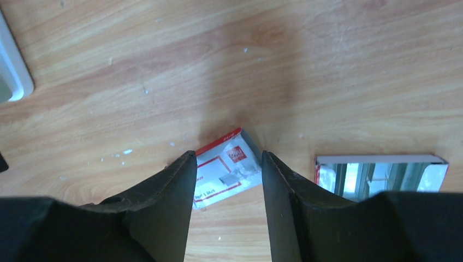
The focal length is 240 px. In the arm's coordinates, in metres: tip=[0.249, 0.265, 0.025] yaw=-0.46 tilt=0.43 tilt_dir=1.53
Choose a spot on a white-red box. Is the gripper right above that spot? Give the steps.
White-red box: at (229, 174)
Spot straight below the gripper: (220, 156)
Error right in the picture ~ 0.005 m
Error up in the picture ~ -0.013 m
Picture right, in the arm's axes = (cos(yaw), sin(yaw)) = (cos(-0.46), sin(-0.46)) = (0.896, -0.444)
Picture up, in the arm's axes = (-sin(yaw), cos(yaw)) = (0.444, 0.896)
Move = error right * picture right + error up * picture up = 0.005 * (0.896, -0.444) + (-0.013) * (0.444, 0.896) = (-0.001, -0.014) m
Target = tip + move = (0.249, 0.265) + (-0.001, -0.014) = (0.248, 0.251) m
Length of the move = sqrt((-0.001)**2 + (-0.014)**2) = 0.014 m
Lined up (within 0.02 m)? 0.014 < 0.02, so yes
